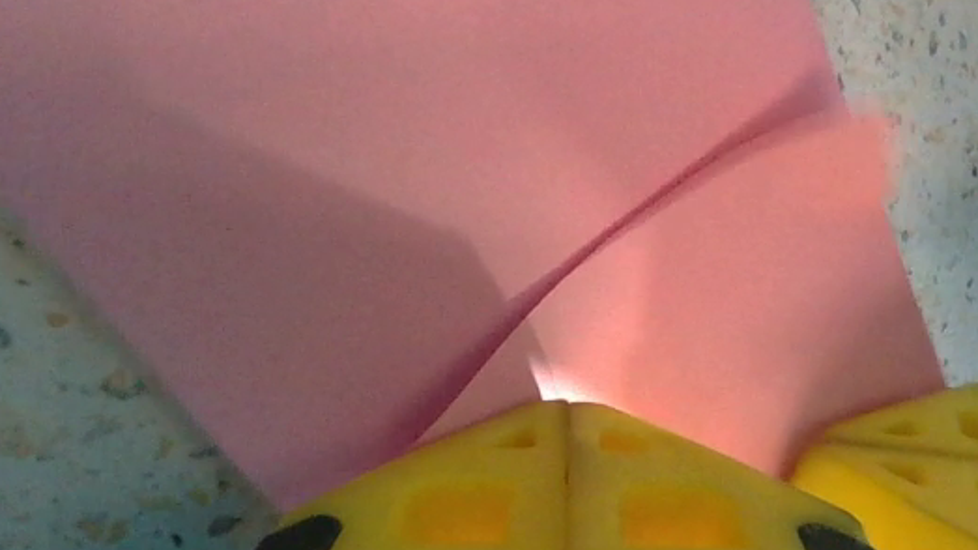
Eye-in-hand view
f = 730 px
<question>How far is the pink sheet at column 350, row 19 in front of your fingers, counting only the direction they point, in millimeters?</question>
<answer>11 mm</answer>
<question>how far should the hand go to the side and up or down to be in front of the pink sheet at column 350, row 19
(in millimeters)</question>
<answer>left by 24 mm, then up by 52 mm</answer>
